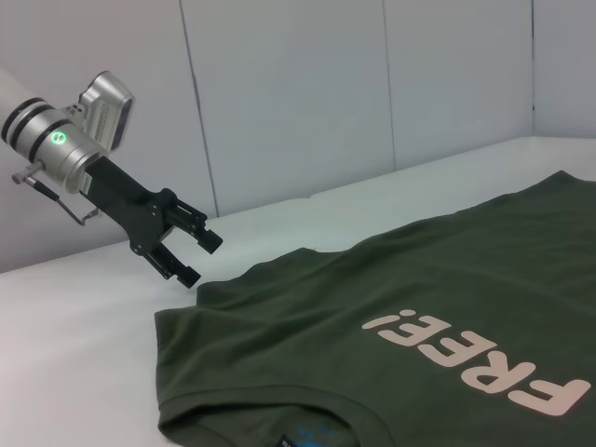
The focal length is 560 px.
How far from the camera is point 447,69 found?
3.756 ft

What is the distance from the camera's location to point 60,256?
0.85 meters

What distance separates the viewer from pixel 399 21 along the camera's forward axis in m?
1.07

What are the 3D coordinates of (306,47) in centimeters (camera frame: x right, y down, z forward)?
(0.6, -30.8, 98.4)

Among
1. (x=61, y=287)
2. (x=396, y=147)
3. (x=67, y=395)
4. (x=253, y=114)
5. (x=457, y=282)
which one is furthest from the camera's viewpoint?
(x=396, y=147)

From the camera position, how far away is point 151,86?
87.1 cm

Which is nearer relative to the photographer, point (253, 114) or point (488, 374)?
point (488, 374)

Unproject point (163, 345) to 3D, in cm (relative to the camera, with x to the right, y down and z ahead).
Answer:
(-11.5, 9.9, 46.7)

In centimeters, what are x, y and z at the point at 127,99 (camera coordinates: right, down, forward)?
(-19.1, -13.7, 61.5)

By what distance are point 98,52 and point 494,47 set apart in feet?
2.62

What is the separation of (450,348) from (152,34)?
0.67 m

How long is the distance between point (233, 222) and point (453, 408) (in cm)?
59.3

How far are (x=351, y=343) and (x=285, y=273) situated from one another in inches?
7.30

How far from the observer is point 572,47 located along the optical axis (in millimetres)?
1160

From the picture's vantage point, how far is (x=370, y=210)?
853 mm

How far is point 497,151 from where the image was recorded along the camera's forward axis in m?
1.17

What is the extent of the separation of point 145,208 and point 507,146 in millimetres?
880

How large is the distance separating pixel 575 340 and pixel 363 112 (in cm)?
72.4

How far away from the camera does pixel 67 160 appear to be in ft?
1.83

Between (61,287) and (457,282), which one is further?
(61,287)

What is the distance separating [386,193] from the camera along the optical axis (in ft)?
3.10

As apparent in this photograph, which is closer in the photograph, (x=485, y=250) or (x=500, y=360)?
(x=500, y=360)

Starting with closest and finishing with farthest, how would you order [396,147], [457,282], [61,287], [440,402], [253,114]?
[440,402] → [457,282] → [61,287] → [253,114] → [396,147]
